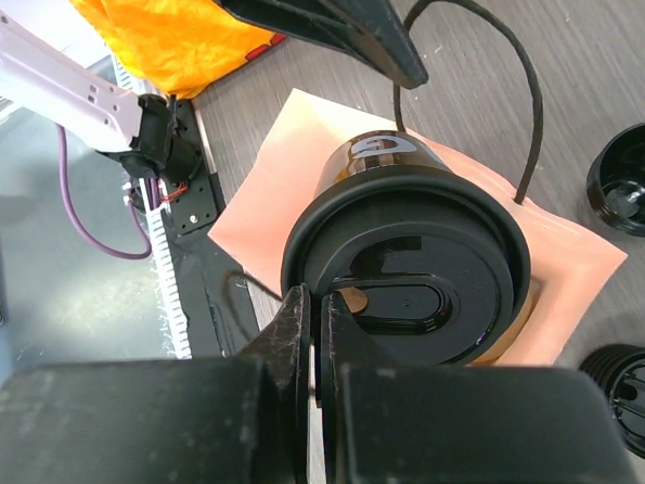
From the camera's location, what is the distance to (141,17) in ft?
1.691

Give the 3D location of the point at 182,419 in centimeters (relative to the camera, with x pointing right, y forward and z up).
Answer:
(-1.0, 3.1, -1.3)

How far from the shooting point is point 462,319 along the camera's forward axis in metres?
0.141

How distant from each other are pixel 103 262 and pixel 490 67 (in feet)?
1.956

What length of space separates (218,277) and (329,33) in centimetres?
45.6

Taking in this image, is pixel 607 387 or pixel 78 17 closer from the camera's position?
pixel 607 387

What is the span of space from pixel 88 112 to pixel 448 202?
1.326ft

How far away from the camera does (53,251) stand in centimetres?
67.5

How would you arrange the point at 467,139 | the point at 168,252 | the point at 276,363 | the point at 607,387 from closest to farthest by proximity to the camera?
the point at 276,363 < the point at 607,387 < the point at 467,139 < the point at 168,252

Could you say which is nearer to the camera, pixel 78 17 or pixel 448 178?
pixel 448 178

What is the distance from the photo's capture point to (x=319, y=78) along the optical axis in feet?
1.885

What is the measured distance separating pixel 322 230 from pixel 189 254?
0.489 meters

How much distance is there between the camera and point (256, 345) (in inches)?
3.59

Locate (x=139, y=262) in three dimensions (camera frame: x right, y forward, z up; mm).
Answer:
(-266, 617, -29)

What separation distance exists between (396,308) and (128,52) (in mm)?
613

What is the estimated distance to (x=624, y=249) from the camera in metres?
0.428

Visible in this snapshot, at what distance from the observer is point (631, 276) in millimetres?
422

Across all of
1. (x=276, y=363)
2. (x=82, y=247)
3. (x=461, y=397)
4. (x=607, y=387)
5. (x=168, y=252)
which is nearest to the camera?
(x=461, y=397)

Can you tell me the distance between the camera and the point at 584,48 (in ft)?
1.547

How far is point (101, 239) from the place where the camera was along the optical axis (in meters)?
0.650

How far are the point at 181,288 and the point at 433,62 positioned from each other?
443 millimetres

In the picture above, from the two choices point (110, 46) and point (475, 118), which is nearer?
point (475, 118)

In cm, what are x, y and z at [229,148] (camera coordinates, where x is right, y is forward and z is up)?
(-13.2, 60.3, 13.2)
